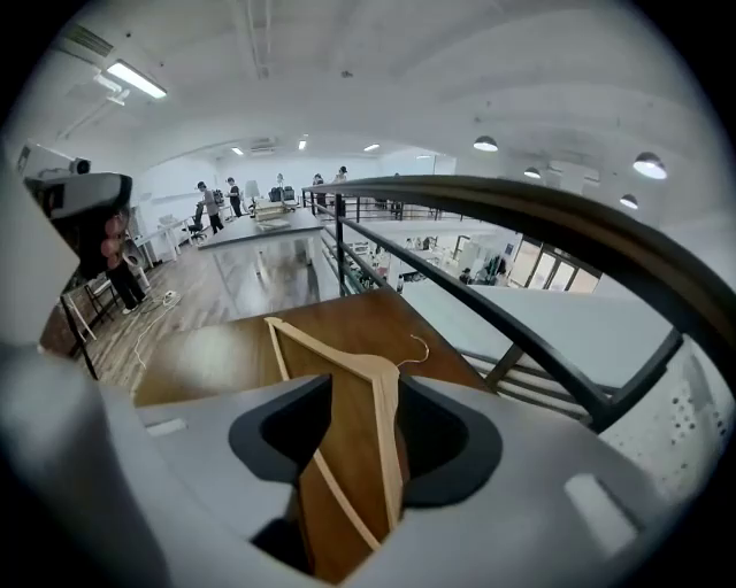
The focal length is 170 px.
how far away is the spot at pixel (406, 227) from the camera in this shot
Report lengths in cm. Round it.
481cm.

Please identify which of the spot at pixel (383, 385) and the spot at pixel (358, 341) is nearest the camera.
The spot at pixel (383, 385).

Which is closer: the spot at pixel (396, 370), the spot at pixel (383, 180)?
The spot at pixel (396, 370).

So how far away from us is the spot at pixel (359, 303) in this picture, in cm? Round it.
42cm.

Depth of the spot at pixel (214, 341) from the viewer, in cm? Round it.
29cm.

